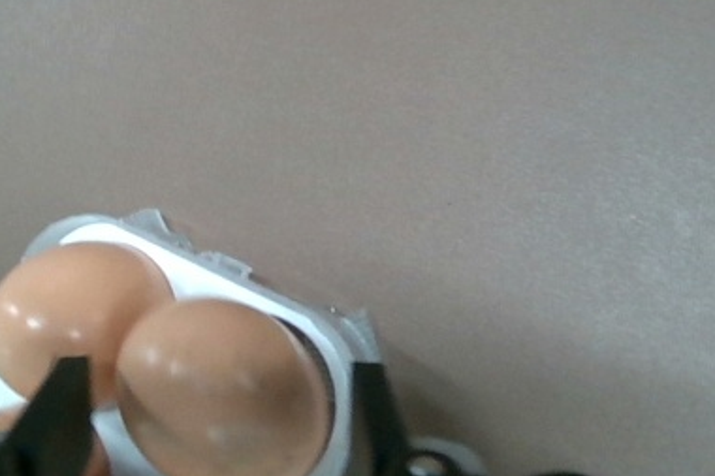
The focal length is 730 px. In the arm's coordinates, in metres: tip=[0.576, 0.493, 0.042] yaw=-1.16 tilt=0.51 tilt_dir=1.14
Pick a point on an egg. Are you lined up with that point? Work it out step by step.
Egg: pixel (222, 390)
Where the gripper would land: (223, 397)
Offset right in the image ≈ 0.008 m
Offset up in the image ≈ 0.004 m
Image right, in the arm's axes = (cos(yaw), sin(yaw)) = (cos(-1.16), sin(-1.16)) = (0.399, -0.917)
Image up, in the arm's axes = (-sin(yaw), cos(yaw)) = (0.917, 0.399)
Move = offset right × image right + offset up × image up = 0.008 × (0.399, -0.917) + 0.004 × (0.917, 0.399) = (0.007, -0.006) m
Goal = tip + move = (0.576, 0.493) + (0.007, -0.006) = (0.583, 0.487) m
Distance to move = √(0.007² + (-0.006)²) = 0.009 m
Lined up (within 0.02 m)? 0.009 < 0.02, so yes
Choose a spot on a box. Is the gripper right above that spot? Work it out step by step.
Box: pixel (230, 273)
Where the gripper would land: (223, 397)
Offset right in the image ≈ -0.006 m
Offset up in the image ≈ 0.029 m
Image right, in the arm's axes = (cos(yaw), sin(yaw)) = (cos(-1.16), sin(-1.16)) = (0.399, -0.917)
Image up, in the arm's axes = (-sin(yaw), cos(yaw)) = (0.917, 0.399)
Move = offset right × image right + offset up × image up = -0.006 × (0.399, -0.917) + 0.029 × (0.917, 0.399) = (0.024, 0.017) m
Goal = tip + move = (0.576, 0.493) + (0.024, 0.017) = (0.600, 0.510) m
Distance to move = √(0.024² + 0.017²) = 0.029 m
Lined up (within 0.02 m)? 0.029 ≥ 0.02, so no
